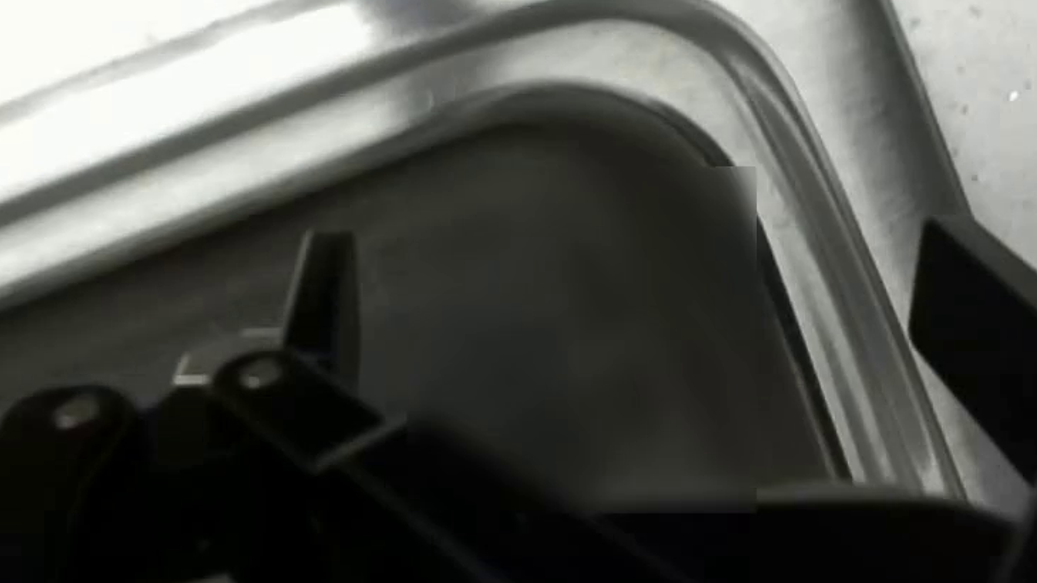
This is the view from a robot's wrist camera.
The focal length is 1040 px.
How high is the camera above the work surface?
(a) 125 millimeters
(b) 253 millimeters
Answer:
b
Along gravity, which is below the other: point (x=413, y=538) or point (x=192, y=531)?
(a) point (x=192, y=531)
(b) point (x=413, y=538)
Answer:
a
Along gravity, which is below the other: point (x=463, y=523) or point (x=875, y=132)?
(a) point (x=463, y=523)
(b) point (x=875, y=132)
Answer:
b
